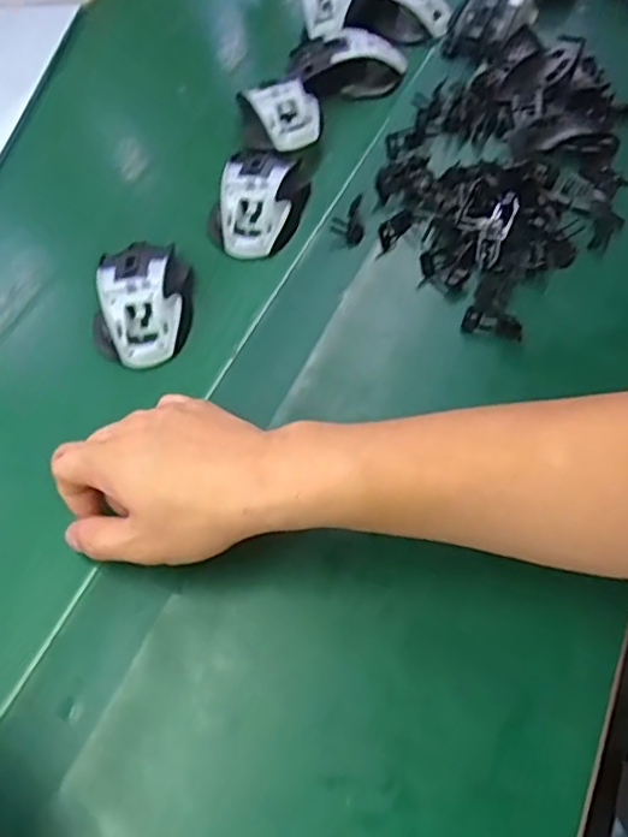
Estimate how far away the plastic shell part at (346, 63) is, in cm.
65.9
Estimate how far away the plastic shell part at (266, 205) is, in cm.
56.8
